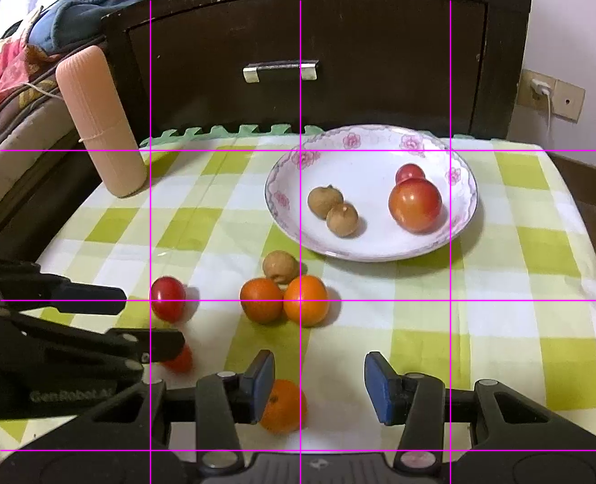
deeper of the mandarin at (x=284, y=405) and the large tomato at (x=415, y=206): the large tomato
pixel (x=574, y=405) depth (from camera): 15.2 cm
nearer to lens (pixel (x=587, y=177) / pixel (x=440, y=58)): pixel (x=440, y=58)
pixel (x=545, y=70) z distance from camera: 54.1 cm
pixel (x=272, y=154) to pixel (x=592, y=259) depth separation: 17.0 cm
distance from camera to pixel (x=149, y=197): 37.7 cm
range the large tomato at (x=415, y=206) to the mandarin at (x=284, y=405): 17.1 cm
